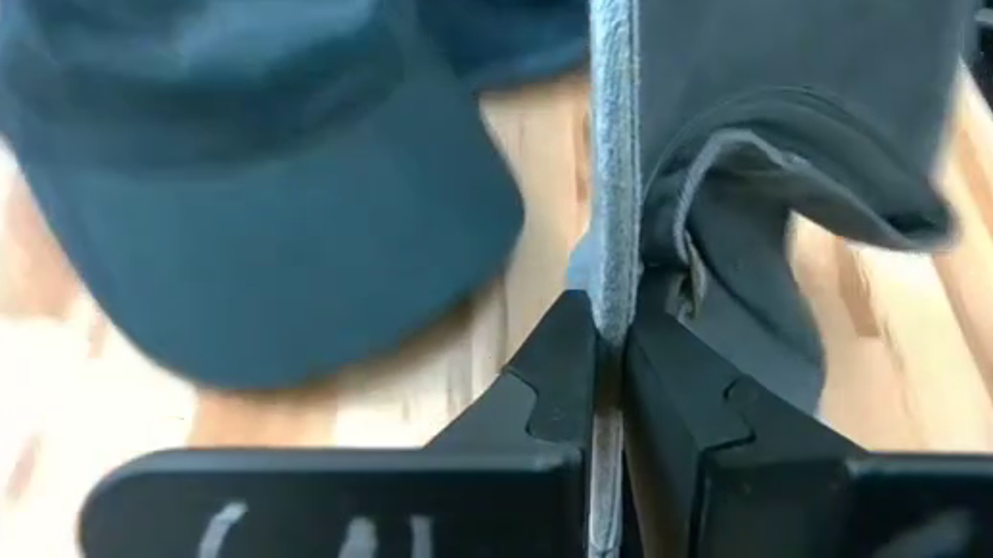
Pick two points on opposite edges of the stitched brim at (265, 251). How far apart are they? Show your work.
Physical size ≈ 14.8 cm
Opposite edges: (88, 289), (518, 198)
Size in the image = √((518 - 88)² + (289 - 198)²) = 440 px
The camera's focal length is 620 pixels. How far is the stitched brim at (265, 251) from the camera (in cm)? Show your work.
Depth = focal length × physical size / size in the image = 620 × 14.8 / 440 = 20.9 cm
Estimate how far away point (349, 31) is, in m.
0.211
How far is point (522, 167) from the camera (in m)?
0.277
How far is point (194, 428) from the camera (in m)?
0.190
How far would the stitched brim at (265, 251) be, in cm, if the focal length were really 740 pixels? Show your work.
Depth = focal length × physical size / size in the image = 740 × 14.8 / 440 = 24.9 cm
